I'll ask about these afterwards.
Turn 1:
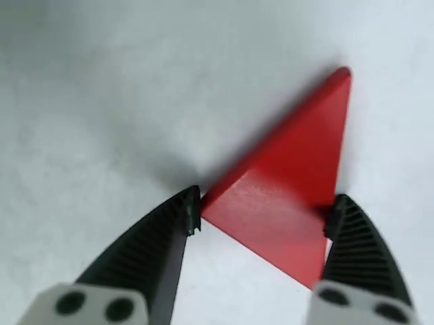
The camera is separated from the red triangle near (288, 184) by 12.2cm.
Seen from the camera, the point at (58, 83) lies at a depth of 10.6cm.
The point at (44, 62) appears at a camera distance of 10.3cm.
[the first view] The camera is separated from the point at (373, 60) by 10.1cm.
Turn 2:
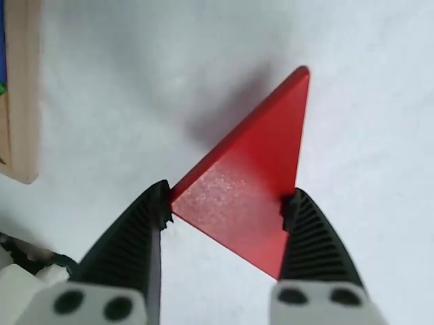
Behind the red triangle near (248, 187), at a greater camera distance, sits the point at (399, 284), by 5.0cm.
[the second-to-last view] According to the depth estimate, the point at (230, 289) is 14.8cm from the camera.
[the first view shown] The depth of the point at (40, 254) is 15.0cm.
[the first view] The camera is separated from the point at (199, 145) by 11.2cm.
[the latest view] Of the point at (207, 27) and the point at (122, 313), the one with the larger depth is the point at (207, 27).
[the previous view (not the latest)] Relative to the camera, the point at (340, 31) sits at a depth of 9.6cm.
